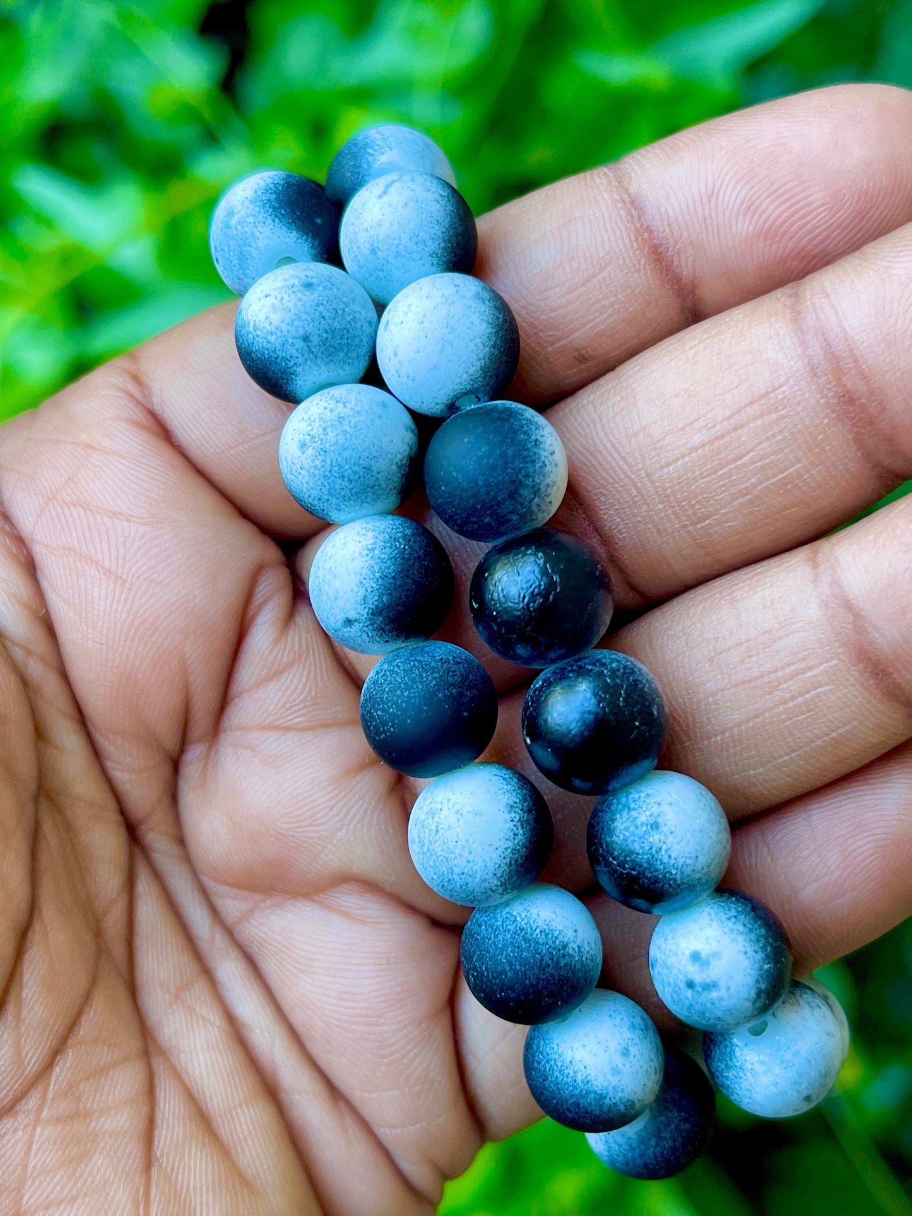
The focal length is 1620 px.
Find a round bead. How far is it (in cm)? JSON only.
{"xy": [381, 584], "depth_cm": 11.5}
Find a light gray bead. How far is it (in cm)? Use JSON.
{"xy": [781, 1056], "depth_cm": 11.3}
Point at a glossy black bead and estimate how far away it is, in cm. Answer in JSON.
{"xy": [541, 599], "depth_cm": 11.2}
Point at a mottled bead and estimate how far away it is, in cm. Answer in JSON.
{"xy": [659, 843], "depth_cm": 11.1}
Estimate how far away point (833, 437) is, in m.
0.12
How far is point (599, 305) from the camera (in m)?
0.13
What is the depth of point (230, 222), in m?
0.12
